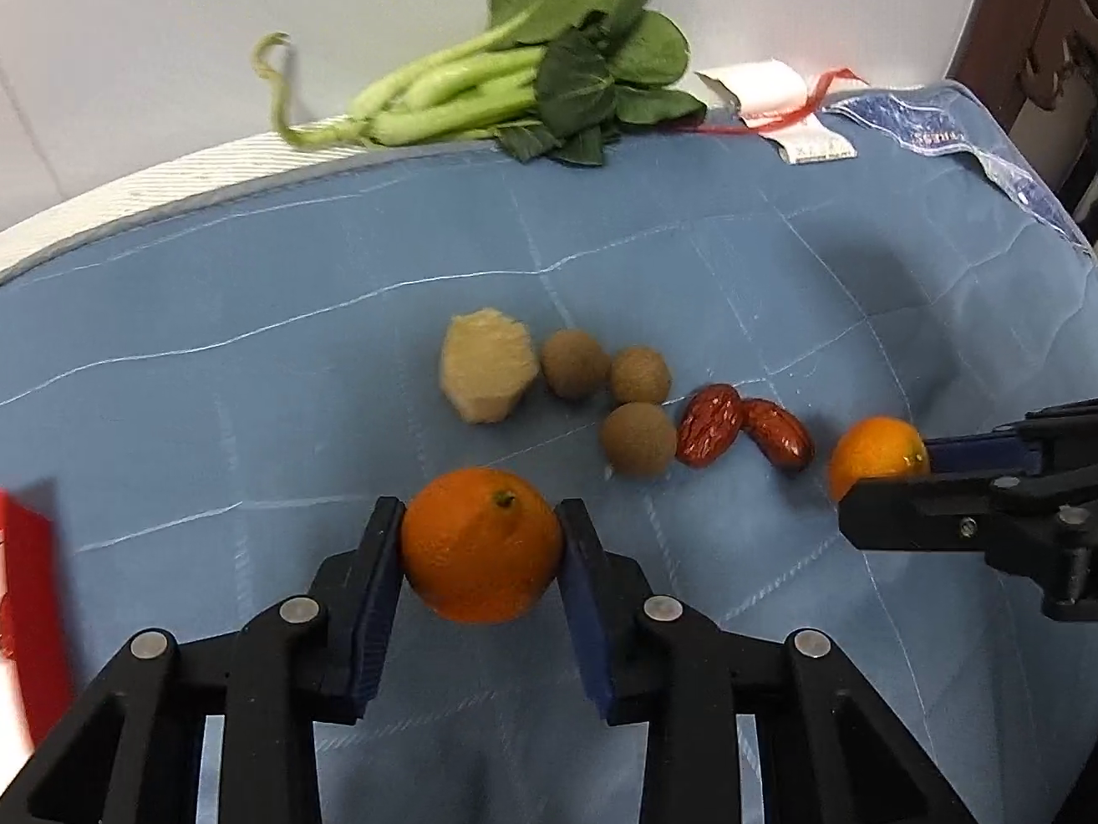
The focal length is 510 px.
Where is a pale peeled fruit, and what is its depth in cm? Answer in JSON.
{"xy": [488, 361], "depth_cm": 15.0}
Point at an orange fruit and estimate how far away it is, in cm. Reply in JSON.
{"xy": [484, 542], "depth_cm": 9.4}
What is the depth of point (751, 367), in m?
0.16
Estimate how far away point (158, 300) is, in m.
0.18
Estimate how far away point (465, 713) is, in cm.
11.4
